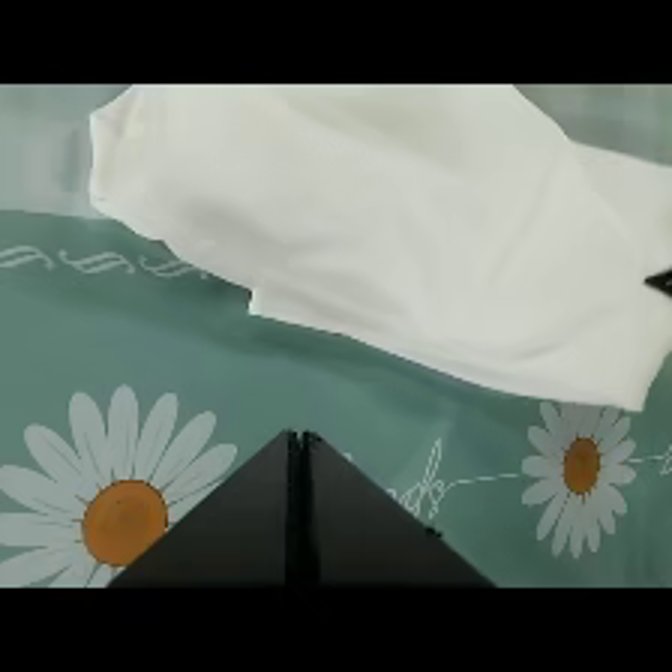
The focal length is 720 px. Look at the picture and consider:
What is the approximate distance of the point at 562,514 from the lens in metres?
0.475

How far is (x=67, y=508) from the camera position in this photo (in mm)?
301

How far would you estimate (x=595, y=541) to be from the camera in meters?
0.495

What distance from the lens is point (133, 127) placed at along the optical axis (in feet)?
1.021

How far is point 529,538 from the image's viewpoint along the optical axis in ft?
1.498

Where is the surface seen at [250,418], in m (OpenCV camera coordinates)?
(-0.030, 0.034, 0.347)

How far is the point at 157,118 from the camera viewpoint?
0.314m

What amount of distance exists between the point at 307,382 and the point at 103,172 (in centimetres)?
13.9

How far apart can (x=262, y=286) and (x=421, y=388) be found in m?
0.117

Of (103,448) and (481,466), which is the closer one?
(103,448)

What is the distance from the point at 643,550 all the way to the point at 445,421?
0.224m

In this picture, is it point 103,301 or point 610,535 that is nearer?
point 103,301

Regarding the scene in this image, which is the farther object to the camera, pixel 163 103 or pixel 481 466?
pixel 481 466

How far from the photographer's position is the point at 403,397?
1.307ft

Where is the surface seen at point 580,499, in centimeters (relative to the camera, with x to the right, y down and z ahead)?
(18.0, 10.3, 48.6)

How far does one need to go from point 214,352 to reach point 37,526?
0.347 feet

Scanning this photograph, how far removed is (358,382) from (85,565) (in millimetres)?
161

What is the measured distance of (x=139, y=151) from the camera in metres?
0.312

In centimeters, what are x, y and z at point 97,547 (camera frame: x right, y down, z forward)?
(-9.2, 8.5, 30.7)

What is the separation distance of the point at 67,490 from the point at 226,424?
0.252 ft

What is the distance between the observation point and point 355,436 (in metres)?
0.381
